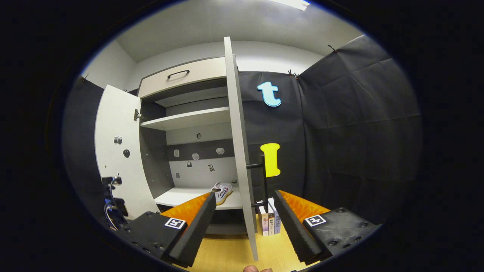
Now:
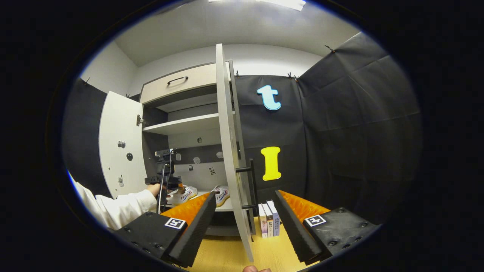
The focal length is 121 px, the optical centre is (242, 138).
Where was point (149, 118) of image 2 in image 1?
[146, 112]
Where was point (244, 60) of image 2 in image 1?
[245, 57]
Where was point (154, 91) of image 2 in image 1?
[153, 85]
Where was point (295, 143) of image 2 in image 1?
[295, 140]
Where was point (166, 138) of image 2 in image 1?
[164, 134]
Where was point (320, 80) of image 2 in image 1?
[321, 78]
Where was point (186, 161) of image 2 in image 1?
[185, 157]
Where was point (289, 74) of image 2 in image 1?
[289, 72]
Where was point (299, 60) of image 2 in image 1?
[299, 58]
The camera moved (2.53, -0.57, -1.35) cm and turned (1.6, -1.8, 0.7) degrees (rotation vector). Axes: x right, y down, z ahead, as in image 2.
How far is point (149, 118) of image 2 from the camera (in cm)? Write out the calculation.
In image 1: (146, 112)
Lens distortion: too large to triangulate
Depth by eye ≈ 52.9 cm
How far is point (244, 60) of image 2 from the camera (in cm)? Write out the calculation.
In image 1: (245, 57)
Lens distortion: too large to triangulate
Depth by eye ≈ 110.7 cm
